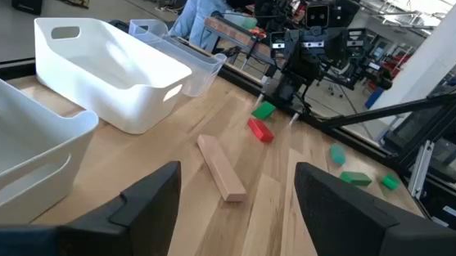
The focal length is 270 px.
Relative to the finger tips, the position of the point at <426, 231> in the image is lower.
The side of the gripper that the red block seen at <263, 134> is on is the right.
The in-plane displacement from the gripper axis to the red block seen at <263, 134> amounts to 7 centimetres to the right and 13 centimetres down.
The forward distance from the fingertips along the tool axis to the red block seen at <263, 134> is 38 centimetres.
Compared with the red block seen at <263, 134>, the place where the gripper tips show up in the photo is lower.
